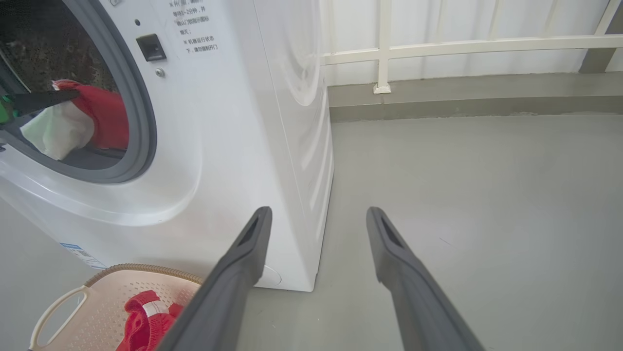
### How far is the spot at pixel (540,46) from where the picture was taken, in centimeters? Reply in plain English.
Relative to the camera, the spot at pixel (540,46) sits at a depth of 85.8 cm.

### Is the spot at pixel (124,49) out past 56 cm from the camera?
no

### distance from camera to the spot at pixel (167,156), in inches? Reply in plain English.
The spot at pixel (167,156) appears at a camera distance of 12.4 in.

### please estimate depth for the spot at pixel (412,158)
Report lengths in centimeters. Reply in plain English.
The z-distance from the camera to the spot at pixel (412,158) is 81.4 cm.

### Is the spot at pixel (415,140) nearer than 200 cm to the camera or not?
yes

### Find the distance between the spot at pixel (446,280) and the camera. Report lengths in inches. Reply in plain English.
The depth of the spot at pixel (446,280) is 19.3 in.

